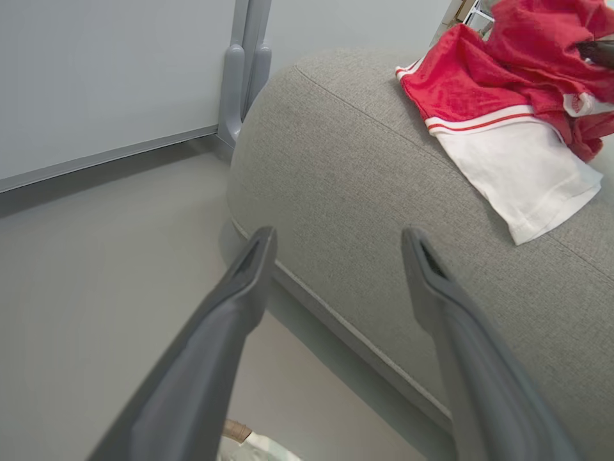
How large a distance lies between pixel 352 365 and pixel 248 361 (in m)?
0.151

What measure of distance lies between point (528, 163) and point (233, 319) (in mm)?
267

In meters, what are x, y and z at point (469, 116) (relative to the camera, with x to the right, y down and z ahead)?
(0.150, -0.105, 0.273)

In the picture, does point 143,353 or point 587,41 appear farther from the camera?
point 143,353

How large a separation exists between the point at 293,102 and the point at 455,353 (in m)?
0.301

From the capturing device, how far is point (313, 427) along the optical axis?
0.394 m

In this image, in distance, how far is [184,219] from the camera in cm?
55.7

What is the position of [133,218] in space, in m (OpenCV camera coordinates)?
(-0.283, -0.021, 0.530)

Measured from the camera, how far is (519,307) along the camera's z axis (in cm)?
24.0

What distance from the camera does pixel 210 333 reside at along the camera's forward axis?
71 mm

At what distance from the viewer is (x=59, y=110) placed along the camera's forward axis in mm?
416

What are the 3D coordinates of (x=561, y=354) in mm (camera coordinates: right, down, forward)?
(205, 100, 233)

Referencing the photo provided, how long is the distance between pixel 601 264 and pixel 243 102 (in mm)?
645

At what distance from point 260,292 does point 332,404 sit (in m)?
0.396

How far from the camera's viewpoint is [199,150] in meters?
0.700

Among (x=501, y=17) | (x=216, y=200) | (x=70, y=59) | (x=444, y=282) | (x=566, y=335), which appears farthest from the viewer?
(x=216, y=200)

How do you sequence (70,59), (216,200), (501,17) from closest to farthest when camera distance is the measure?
(501,17)
(70,59)
(216,200)

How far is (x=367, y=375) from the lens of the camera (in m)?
0.458

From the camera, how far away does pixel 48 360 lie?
0.364m

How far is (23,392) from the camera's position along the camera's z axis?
0.337 metres

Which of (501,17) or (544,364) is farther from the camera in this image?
(501,17)

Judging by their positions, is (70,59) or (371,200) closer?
(371,200)

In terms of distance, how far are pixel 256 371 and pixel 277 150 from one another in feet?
0.945
